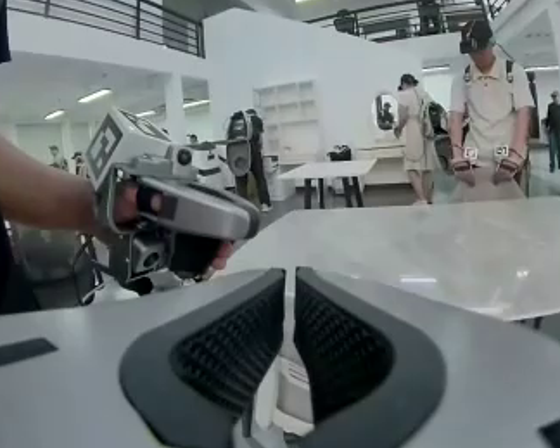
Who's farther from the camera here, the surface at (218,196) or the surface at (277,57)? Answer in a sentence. From the camera's viewpoint, the farther of the surface at (218,196) and the surface at (277,57) is the surface at (277,57).
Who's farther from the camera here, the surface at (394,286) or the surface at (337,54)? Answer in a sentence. From the camera's viewpoint, the farther of the surface at (394,286) and the surface at (337,54) is the surface at (337,54).
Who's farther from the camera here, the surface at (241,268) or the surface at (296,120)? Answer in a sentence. From the camera's viewpoint, the farther of the surface at (241,268) and the surface at (296,120) is the surface at (296,120).
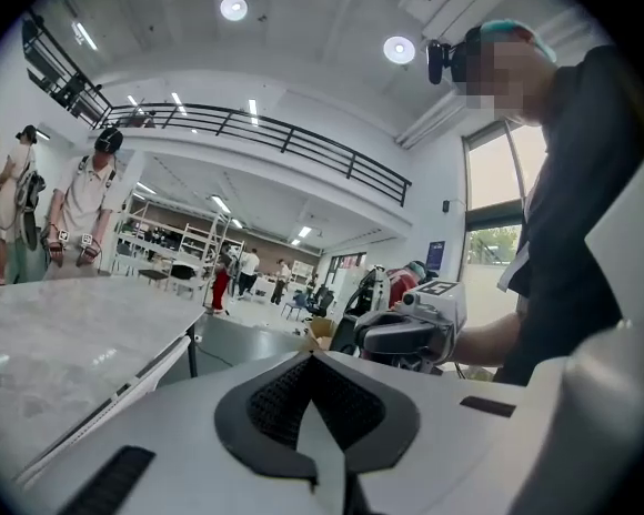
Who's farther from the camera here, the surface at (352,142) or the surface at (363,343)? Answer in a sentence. From the camera's viewpoint, the farther of the surface at (352,142) and the surface at (363,343) is the surface at (352,142).
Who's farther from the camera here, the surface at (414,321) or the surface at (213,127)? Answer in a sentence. From the camera's viewpoint, the farther of the surface at (414,321) and the surface at (213,127) is the surface at (213,127).
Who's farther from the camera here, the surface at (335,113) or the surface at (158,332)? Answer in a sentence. From the camera's viewpoint, the farther of the surface at (335,113) and the surface at (158,332) is the surface at (335,113).
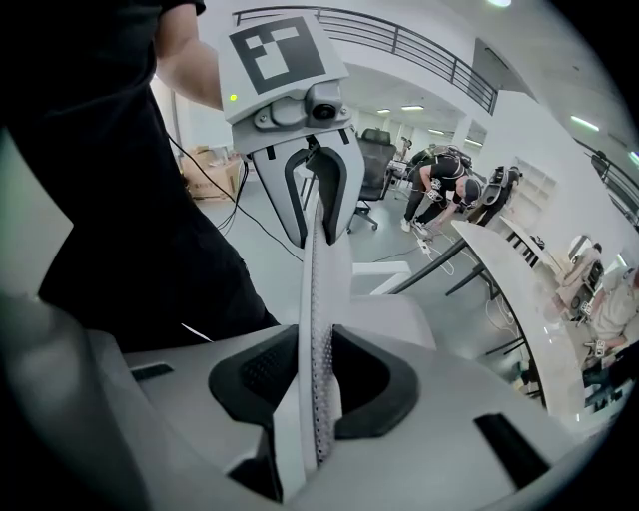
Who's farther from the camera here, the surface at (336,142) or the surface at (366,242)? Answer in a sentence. From the camera's viewpoint, the farther of the surface at (336,142) and the surface at (366,242) is the surface at (366,242).
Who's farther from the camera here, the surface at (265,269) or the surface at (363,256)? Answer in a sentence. From the camera's viewpoint, the farther of the surface at (265,269) and the surface at (363,256) is the surface at (363,256).
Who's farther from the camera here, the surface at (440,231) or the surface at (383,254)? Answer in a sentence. From the camera's viewpoint, the farther of the surface at (440,231) and the surface at (383,254) is the surface at (440,231).
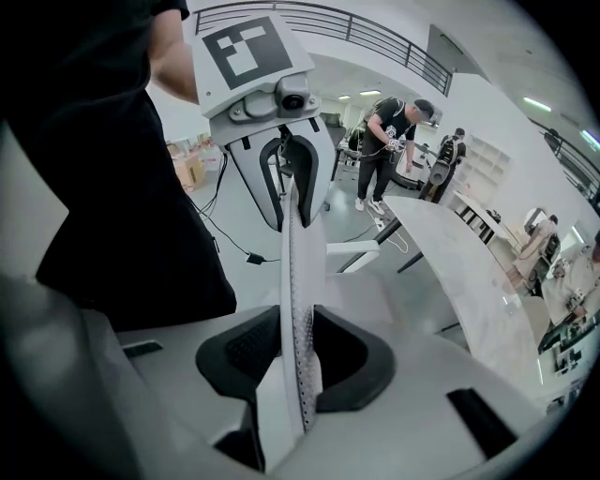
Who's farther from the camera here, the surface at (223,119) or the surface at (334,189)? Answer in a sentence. From the camera's viewpoint, the farther of the surface at (223,119) and the surface at (334,189) is the surface at (334,189).
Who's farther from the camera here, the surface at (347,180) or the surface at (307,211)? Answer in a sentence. From the camera's viewpoint, the farther of the surface at (347,180) and the surface at (307,211) is the surface at (347,180).
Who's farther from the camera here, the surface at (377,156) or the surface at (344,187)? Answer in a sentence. From the camera's viewpoint, the farther of the surface at (377,156) and the surface at (344,187) is the surface at (344,187).
